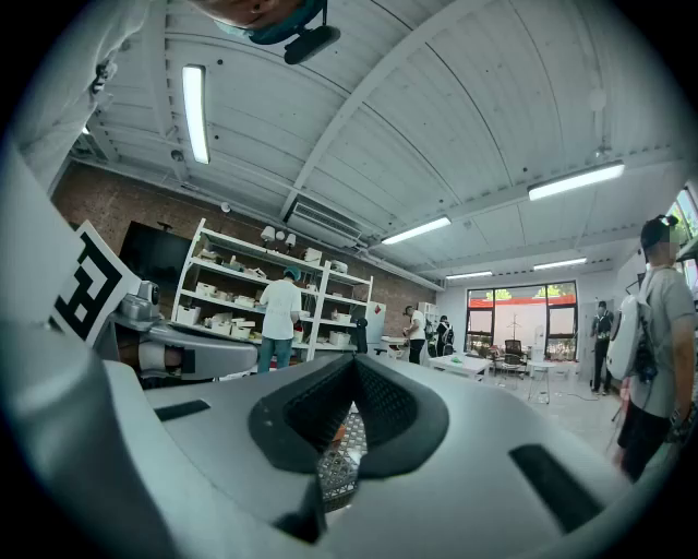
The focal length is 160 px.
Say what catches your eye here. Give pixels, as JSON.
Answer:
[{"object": "mesh table", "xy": [340, 464]}]

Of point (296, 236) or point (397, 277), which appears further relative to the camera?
point (397, 277)

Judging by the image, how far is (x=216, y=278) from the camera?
2283 mm

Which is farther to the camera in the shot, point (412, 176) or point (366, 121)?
point (412, 176)

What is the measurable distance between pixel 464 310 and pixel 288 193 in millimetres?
6262

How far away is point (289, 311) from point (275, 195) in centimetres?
210.8

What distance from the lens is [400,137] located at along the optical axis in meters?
1.362

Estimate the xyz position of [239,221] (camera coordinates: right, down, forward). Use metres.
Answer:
(-2.157, -0.983, 2.687)

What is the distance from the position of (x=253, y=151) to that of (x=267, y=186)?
2.376ft

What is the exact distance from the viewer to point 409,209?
2.500 meters

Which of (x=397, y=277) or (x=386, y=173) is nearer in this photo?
(x=386, y=173)

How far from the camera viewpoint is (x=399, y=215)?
271.3 centimetres

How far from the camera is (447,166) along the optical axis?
1569 mm

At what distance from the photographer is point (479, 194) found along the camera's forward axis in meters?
1.802

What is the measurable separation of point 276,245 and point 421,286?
4.842 meters

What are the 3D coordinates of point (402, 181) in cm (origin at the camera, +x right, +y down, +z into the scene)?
(67.0, -121.6, 198.3)

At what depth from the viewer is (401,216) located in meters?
2.738

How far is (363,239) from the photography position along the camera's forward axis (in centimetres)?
383.0
